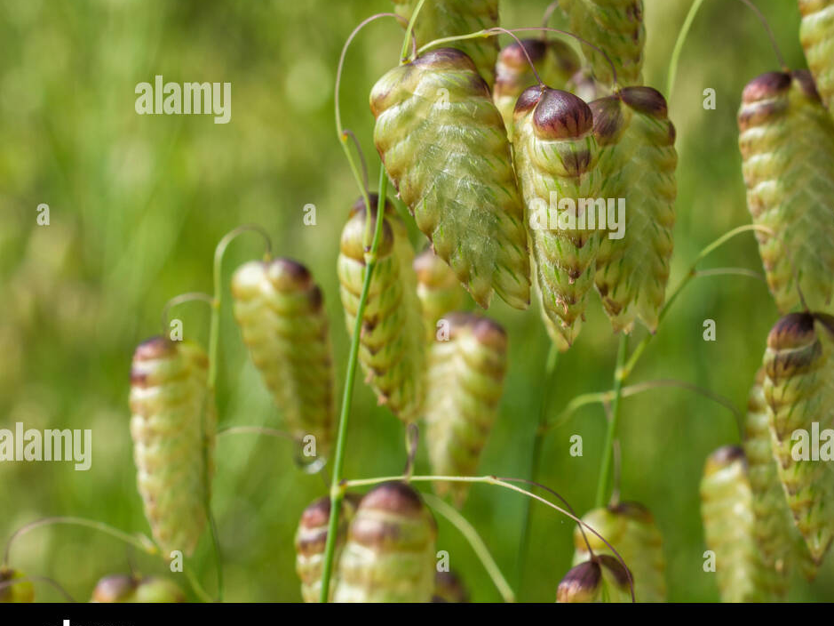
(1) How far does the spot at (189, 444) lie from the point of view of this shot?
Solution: around 130 millimeters
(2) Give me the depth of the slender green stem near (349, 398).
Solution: around 111 millimeters
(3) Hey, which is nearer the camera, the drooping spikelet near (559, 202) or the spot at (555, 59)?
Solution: the drooping spikelet near (559, 202)
